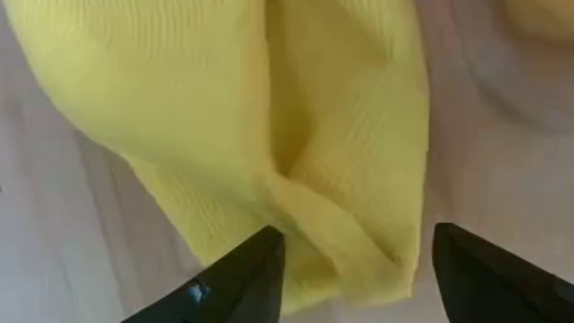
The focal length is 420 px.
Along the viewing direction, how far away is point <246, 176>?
4 inches
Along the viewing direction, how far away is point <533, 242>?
4 inches
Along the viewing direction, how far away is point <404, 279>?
4 inches
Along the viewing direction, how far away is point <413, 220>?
4 inches
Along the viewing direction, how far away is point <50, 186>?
6 inches
